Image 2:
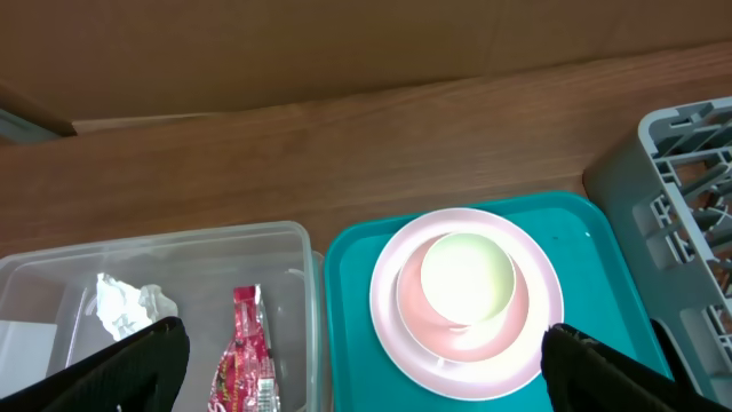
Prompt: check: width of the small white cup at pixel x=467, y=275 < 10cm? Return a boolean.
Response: True

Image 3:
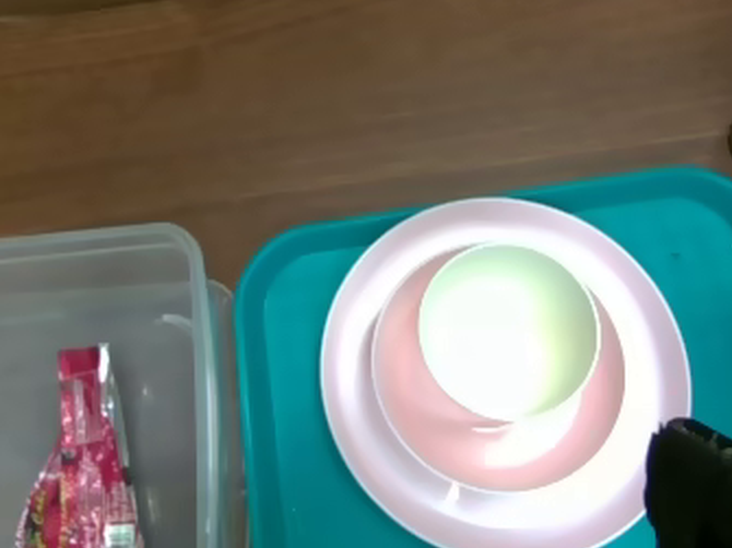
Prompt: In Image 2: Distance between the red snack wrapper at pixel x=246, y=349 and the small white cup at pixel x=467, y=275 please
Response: 22.8cm.

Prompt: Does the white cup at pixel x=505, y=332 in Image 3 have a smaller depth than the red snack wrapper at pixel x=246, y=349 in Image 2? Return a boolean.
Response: True

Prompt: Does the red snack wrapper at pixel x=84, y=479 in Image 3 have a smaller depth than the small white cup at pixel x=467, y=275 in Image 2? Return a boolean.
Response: False

